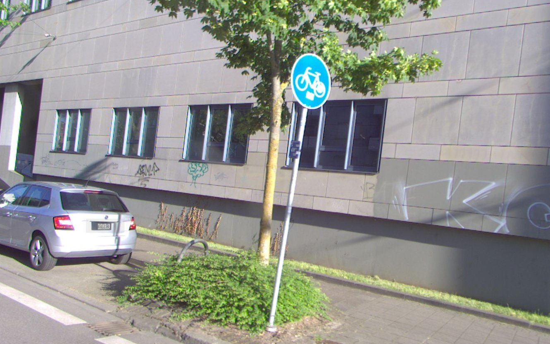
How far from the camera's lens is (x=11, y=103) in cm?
2040

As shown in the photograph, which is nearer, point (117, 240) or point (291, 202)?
point (117, 240)

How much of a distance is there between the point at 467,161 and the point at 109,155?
12132 millimetres

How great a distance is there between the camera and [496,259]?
24.7 feet

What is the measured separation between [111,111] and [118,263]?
335 inches

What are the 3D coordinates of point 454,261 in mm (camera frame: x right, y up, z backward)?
(3692, -1749, -8006)

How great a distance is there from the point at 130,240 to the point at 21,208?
1940 millimetres

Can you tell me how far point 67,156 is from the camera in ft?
55.0

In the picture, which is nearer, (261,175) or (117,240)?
(117,240)

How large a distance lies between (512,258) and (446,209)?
1.52 metres

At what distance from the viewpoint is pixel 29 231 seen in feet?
24.5

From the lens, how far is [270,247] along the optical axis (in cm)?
578

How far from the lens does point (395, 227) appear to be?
8824mm

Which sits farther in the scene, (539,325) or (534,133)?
(534,133)

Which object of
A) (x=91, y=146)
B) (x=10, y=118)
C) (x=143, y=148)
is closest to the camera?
(x=143, y=148)

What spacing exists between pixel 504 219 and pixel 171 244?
25.9 feet

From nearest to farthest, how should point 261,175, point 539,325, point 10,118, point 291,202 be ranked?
point 539,325
point 291,202
point 261,175
point 10,118

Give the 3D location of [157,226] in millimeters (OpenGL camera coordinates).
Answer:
(-3783, -1710, -13456)

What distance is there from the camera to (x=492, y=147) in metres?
7.74

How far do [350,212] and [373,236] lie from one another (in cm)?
75

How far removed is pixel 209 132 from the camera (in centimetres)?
1254

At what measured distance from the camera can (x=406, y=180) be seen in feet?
28.4

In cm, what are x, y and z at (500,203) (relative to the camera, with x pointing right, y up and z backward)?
(434, -57, -753)
